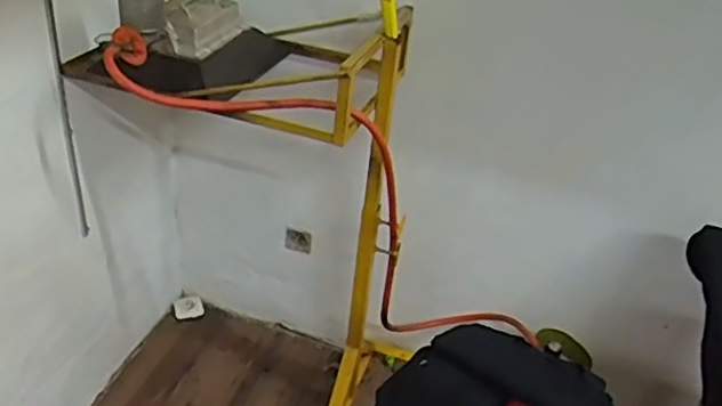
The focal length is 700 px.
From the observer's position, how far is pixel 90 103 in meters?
1.466

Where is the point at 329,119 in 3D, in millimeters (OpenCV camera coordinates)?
(-55, -147, 1237)

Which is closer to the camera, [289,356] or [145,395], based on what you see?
[145,395]

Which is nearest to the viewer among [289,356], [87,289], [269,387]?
[87,289]

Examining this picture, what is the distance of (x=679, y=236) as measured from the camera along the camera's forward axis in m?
1.586

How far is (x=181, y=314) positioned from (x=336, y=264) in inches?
21.61

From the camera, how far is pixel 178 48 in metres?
1.344

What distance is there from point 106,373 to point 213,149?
2.205 ft

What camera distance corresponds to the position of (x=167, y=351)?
6.510 ft

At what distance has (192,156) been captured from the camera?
1863 mm

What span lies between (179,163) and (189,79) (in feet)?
1.874

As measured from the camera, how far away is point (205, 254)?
81.44 inches

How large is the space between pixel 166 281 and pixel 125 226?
0.340 meters

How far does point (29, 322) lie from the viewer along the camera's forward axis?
62.58 inches

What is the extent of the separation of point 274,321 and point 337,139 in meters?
1.012

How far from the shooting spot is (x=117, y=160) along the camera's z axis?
1.586 metres

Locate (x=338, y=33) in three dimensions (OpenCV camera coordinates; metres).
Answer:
(-0.049, -0.372, 1.543)

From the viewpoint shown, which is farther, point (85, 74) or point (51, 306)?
point (51, 306)

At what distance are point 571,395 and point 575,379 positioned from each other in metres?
0.032

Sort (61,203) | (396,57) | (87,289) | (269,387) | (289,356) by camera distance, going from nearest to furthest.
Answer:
(396,57) < (61,203) < (87,289) < (269,387) < (289,356)

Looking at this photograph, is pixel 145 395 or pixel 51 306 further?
pixel 145 395

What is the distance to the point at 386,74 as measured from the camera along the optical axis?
132.0 cm

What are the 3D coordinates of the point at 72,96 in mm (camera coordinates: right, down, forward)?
(-582, -216, 1422)
